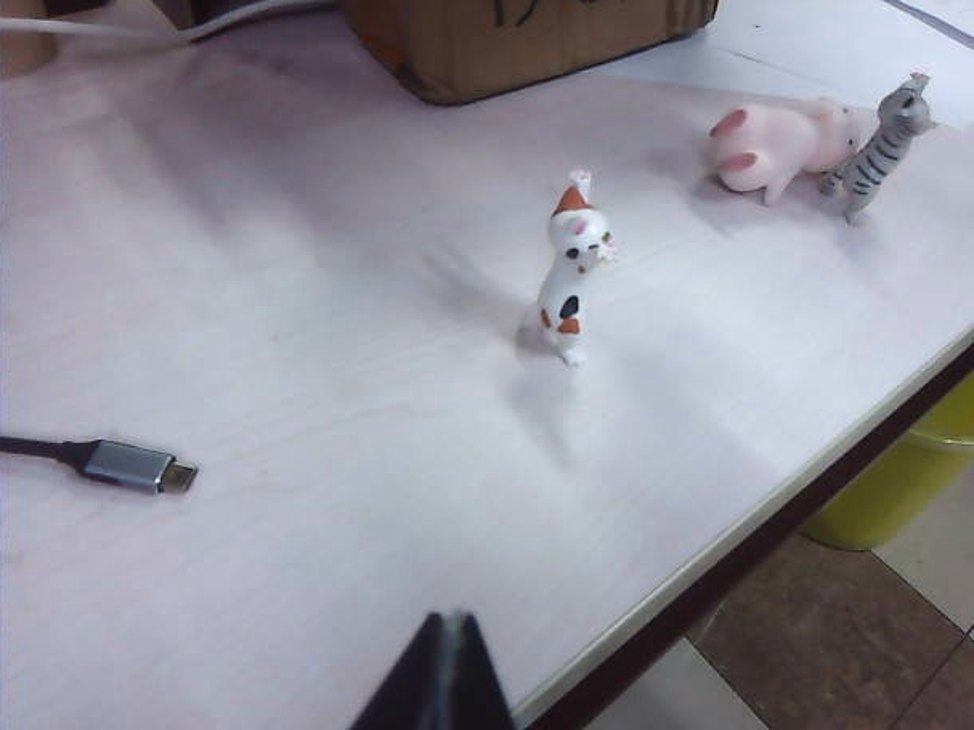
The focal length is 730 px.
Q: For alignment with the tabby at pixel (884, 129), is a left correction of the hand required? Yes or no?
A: No
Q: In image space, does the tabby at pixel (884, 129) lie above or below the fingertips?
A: Above
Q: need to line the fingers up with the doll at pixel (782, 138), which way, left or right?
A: right
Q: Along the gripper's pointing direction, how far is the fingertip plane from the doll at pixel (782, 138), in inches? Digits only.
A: 9.4
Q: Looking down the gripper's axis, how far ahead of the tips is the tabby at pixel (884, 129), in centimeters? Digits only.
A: 21.5
